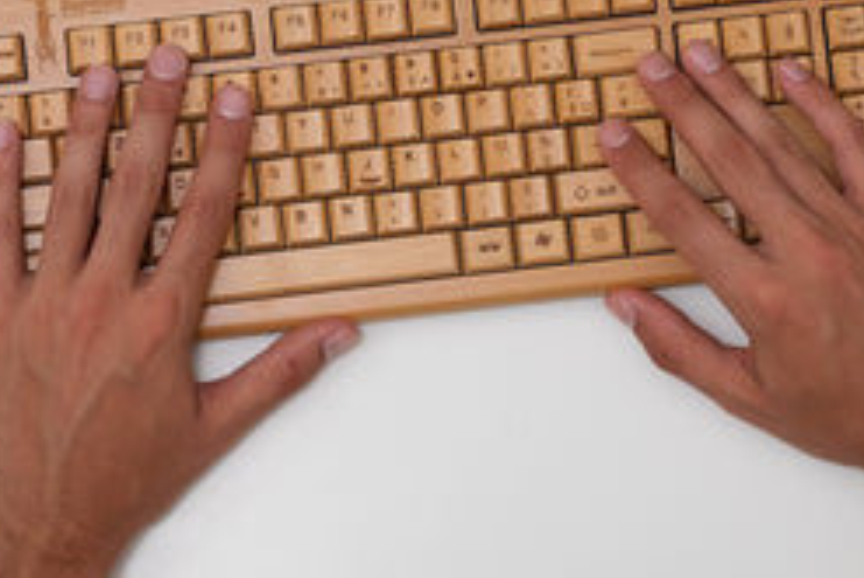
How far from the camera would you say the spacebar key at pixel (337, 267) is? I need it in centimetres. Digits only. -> 98.0
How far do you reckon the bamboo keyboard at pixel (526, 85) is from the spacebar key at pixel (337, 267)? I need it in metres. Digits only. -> 0.108
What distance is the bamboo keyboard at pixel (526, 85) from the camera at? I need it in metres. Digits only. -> 0.988
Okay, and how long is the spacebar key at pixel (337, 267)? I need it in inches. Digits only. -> 4.0
